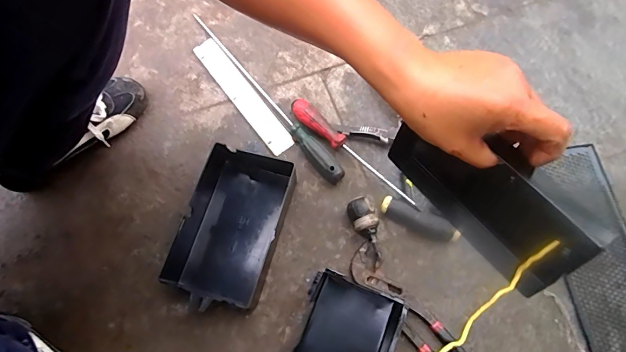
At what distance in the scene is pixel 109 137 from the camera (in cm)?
59.7

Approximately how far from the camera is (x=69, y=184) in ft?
1.989

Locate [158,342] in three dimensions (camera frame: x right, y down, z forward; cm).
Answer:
(-20.9, 22.6, 52.4)

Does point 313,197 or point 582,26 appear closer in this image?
point 313,197

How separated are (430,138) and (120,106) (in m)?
0.500

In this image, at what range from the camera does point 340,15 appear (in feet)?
0.902

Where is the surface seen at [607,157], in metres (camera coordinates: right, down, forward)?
(0.463, -0.029, 0.608)

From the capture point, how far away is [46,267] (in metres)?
0.558

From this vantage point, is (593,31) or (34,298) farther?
(593,31)

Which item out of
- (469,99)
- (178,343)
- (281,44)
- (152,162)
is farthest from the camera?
(281,44)

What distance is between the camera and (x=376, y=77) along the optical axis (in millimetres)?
281

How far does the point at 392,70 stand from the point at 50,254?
563 millimetres

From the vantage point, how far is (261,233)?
0.564 metres

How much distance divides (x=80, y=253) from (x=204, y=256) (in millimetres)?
183

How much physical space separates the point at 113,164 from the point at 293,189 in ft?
0.951

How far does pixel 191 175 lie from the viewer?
599 mm

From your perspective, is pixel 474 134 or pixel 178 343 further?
pixel 178 343

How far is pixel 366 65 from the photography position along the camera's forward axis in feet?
0.918

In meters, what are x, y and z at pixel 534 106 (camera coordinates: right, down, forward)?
(0.142, -0.044, 0.247)

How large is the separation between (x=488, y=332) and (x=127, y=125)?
617mm

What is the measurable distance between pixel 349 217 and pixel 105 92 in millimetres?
416

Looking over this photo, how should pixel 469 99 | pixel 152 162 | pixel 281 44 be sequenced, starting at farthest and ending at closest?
pixel 281 44, pixel 152 162, pixel 469 99

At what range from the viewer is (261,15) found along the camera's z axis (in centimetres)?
30.8
